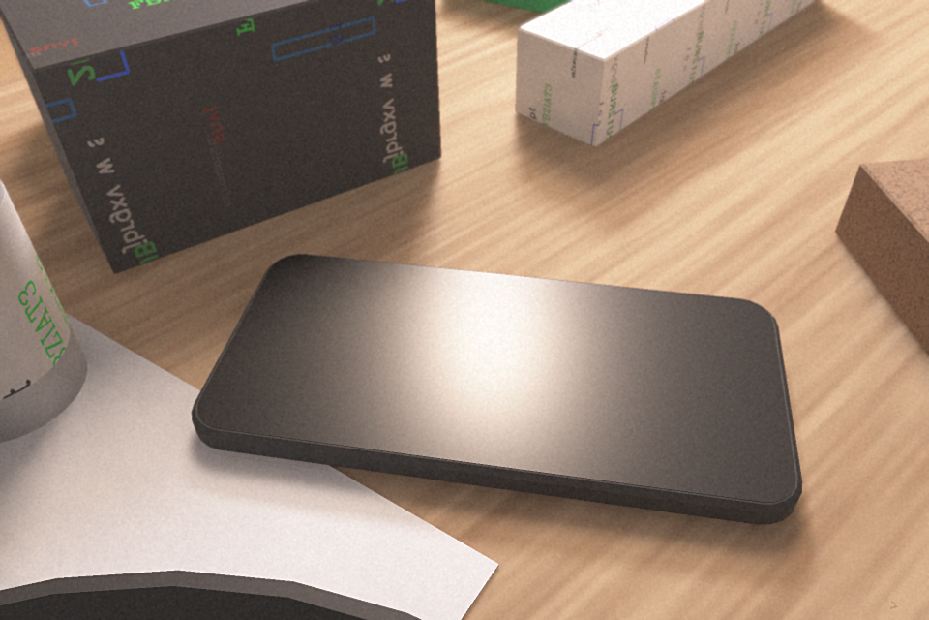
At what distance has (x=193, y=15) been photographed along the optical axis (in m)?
0.25

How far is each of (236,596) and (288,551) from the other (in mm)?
56

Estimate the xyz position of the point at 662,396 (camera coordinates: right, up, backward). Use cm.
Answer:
(5.3, -2.3, -21.9)

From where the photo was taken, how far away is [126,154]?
251 millimetres

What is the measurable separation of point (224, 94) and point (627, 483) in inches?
6.72

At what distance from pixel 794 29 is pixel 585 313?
250mm

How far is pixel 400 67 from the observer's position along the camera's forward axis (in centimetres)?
28.7

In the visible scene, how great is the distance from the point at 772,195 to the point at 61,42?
0.24 meters

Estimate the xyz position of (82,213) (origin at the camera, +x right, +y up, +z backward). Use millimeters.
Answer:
(-141, 36, -299)

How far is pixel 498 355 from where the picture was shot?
0.757ft

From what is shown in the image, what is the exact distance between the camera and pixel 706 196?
0.30 metres

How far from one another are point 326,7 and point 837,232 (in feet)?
0.62

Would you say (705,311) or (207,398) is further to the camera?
(705,311)

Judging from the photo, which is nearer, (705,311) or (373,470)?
(373,470)

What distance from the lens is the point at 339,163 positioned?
0.30 m

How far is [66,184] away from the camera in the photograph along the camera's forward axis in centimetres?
31.3

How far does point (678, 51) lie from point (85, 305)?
0.25 m

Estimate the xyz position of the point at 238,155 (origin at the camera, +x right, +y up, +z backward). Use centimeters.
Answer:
(-7.6, 5.2, -27.2)

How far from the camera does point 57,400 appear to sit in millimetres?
226

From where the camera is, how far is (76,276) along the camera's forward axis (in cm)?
27.3

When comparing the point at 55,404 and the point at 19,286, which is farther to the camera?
the point at 55,404
